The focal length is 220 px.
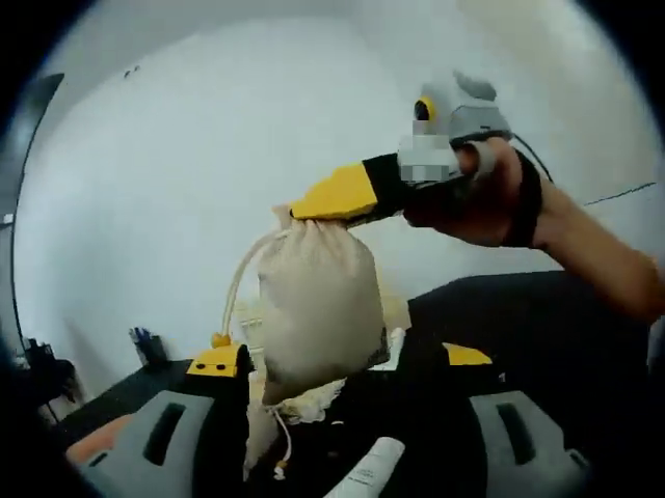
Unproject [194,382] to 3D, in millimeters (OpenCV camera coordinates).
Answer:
(-58, 55, 63)

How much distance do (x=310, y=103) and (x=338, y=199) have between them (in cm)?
78.5

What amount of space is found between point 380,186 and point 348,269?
4.8 cm

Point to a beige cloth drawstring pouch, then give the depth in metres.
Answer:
[315, 311], 0.104 metres

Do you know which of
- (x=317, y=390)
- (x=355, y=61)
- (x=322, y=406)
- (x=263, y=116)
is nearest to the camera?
(x=322, y=406)

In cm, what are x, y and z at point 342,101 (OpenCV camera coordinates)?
(2.5, -58.1, 72.7)

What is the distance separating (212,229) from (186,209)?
120mm

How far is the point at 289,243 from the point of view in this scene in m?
0.116

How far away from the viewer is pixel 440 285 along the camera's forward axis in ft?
2.392

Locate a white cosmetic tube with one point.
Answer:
[369,468]

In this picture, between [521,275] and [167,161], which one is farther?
[167,161]

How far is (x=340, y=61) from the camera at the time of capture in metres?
0.760

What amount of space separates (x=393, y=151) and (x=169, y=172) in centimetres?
80.4

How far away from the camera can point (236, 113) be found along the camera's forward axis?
0.629m

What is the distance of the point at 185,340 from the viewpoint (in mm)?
512

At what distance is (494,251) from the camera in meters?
0.590

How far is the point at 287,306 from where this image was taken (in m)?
0.104

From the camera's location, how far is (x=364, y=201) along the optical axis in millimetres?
116

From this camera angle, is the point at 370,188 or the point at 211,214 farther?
the point at 211,214
